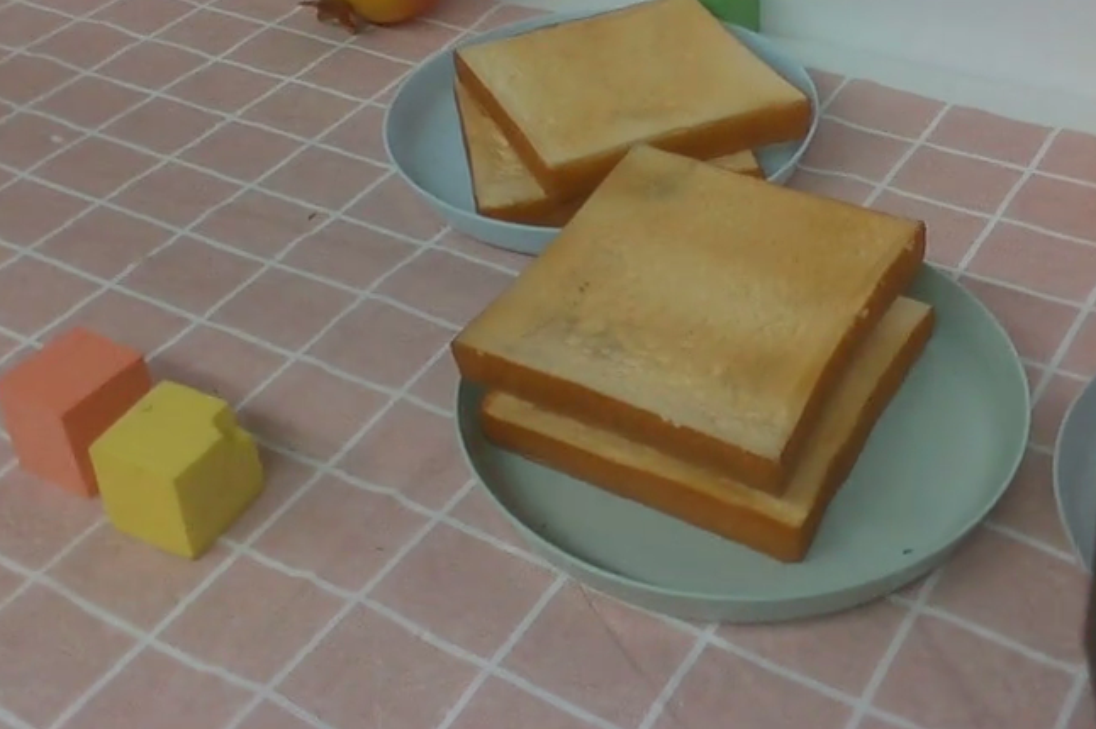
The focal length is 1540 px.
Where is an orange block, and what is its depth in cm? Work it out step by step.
Pixel: (82, 382)
Edges: (30, 470), (99, 336)
Size in the image = √((99 - 30)² + (470 - 336)²) = 151 px
Physical size ≈ 5.0 cm
Depth = focal length · physical size / size in the image = 1540 · 5.0 / 151 = 51.0 cm
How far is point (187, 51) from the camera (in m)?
0.79
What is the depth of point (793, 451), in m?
0.46
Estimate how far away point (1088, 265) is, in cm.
58.7
